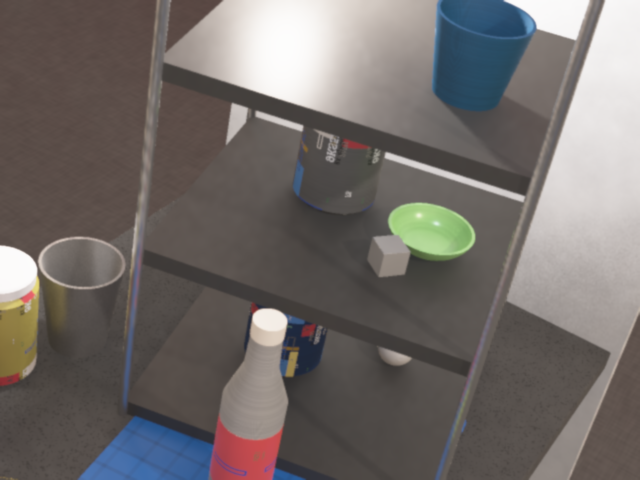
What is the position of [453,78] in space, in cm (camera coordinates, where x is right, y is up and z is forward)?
(11.3, 13.6, 99.6)

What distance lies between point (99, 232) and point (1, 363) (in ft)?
4.683

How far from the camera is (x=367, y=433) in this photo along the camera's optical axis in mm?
1236

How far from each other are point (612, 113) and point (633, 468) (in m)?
1.169

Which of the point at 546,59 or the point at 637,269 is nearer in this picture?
the point at 546,59

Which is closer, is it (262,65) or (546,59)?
(262,65)

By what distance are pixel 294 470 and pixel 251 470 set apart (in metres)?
0.111

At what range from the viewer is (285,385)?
1.274 metres

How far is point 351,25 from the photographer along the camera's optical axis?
1.112 m

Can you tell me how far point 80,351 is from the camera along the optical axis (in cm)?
127.3

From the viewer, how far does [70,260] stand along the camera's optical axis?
1285 millimetres

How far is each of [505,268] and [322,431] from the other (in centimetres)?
33.8

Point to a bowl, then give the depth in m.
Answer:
[431, 231], 1.200 m

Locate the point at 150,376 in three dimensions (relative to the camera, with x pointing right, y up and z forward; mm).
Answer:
(-180, -145, 1250)

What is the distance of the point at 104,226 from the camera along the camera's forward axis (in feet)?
8.636

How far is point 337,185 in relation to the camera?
1175 millimetres

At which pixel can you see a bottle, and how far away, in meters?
(253, 406), 1.045 meters

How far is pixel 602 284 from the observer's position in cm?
141.4

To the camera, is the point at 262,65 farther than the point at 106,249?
No
